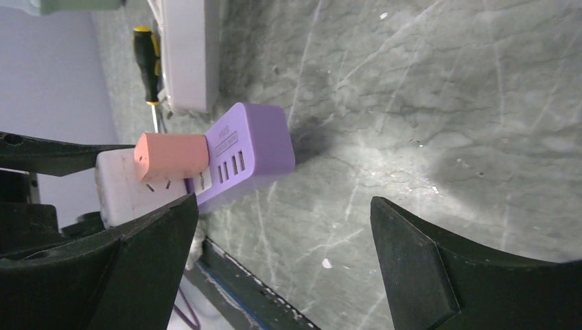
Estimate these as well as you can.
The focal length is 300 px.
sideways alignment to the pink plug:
left 8.2 centimetres
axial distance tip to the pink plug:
5.5 centimetres
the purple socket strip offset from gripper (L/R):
left 2.1 centimetres
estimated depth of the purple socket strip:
17.7 centimetres
